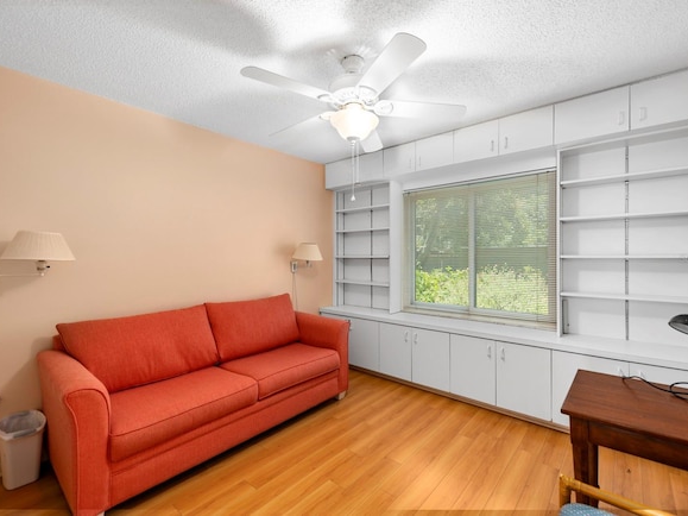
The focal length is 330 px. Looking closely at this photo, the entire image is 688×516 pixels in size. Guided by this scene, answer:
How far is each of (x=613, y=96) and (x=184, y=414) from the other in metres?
3.50

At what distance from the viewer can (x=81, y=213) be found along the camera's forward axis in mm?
2360

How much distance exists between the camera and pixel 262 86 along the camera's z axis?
229cm

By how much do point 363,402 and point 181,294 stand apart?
1.89m

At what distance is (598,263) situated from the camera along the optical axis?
2671mm

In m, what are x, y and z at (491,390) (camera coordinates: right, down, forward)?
(1.25, 1.13, 2.82)

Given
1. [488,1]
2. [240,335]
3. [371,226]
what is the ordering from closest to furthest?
[488,1] < [240,335] < [371,226]

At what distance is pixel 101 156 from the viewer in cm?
245

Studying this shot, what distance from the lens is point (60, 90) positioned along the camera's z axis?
2.26 m

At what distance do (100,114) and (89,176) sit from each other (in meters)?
0.47

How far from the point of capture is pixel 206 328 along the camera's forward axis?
270cm

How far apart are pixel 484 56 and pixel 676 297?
212 centimetres

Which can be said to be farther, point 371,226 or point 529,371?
point 371,226

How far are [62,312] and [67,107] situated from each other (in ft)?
4.63

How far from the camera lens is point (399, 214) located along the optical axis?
12.7 ft

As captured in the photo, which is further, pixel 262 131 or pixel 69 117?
pixel 262 131

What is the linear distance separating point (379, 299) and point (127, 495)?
2916 millimetres

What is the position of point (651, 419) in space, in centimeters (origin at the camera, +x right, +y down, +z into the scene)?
(122, 64, 132)

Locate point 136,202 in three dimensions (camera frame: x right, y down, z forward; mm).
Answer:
(-1647, -437, 2626)

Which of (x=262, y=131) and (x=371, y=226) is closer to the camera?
(x=262, y=131)

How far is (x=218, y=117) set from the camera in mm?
2797

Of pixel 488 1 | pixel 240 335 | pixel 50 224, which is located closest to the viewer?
pixel 488 1

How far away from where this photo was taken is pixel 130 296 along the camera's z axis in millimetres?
2590
